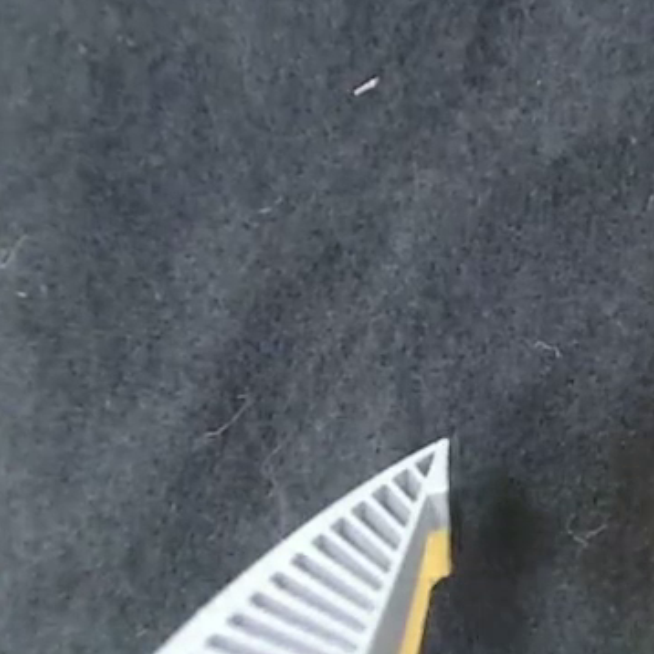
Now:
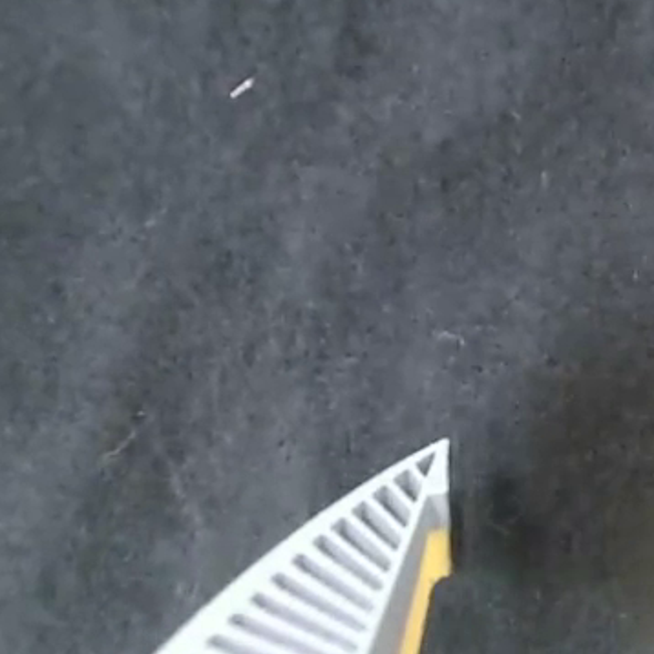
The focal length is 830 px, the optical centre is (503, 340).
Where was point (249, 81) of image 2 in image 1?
[374, 80]
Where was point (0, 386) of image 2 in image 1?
[103, 356]
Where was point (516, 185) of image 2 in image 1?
[625, 206]
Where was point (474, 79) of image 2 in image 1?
[594, 99]
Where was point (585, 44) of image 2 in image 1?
out of view
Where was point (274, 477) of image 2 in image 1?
[362, 469]
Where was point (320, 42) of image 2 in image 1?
[448, 50]
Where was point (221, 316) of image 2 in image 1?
[326, 308]
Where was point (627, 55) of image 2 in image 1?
out of view
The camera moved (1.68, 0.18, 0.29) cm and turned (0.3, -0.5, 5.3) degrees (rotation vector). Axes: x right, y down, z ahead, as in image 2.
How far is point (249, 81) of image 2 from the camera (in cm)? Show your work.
Same point in image 1: (374, 80)
Lens distortion: small
Corrected for the turn = (374, 80) rotated by (-0.3, 0.5, -5.3) degrees = (358, 98)
Disparity in x = 358 − 249 = 109 px
Pixels from centre = 358 − 503 = -145 px
Depth = (focal length × move right − pixels from centre × move ahead) / disparity = (830 × 1.68 − (-145) × 0.29) / 109 = (1394.4 − (-42.05)) / 109 = 1436.45 / 109 = 13.2 cm
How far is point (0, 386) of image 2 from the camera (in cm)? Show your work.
Same point in image 1: (103, 356)
Lens distortion: small
Corrected for the turn = (103, 356) rotated by (-0.3, 0.5, -5.3) degrees = (115, 397)
Disparity in x = 115 − 0 = 115 px
Pixels from centre = 115 − 503 = -388 px
Depth = (focal length × move right − pixels from centre × move ahead) / disparity = (830 × 1.68 − (-388) × 0.29) / 115 = (1394.4 − (-112.52)) / 115 = 1506.92 / 115 = 13.1 cm
